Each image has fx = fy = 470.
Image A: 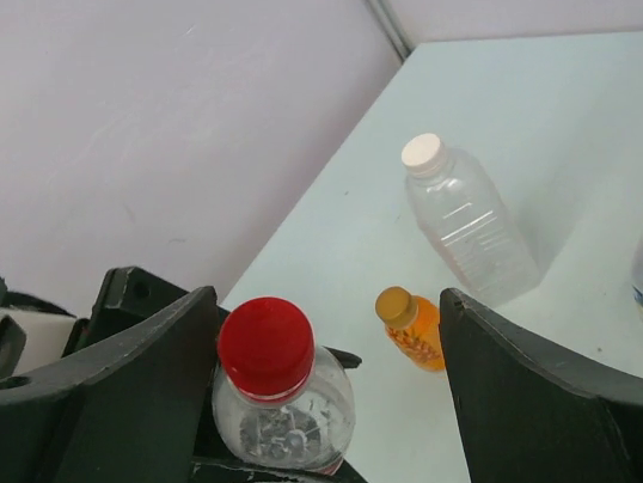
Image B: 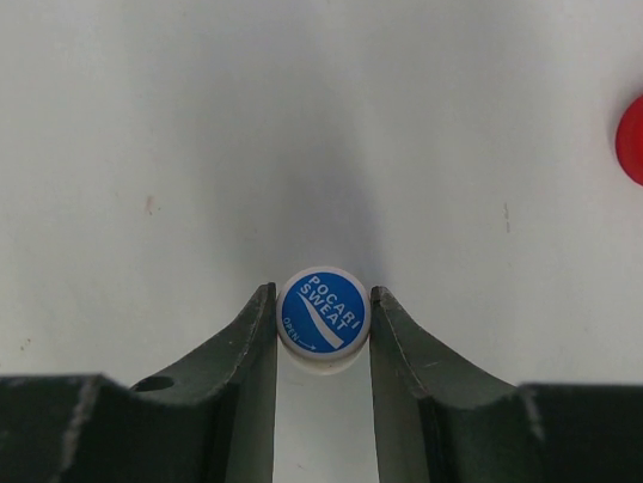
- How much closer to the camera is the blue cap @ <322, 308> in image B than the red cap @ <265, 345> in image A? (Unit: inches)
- 0.9 inches
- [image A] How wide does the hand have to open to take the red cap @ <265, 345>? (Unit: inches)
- ~1.2 inches
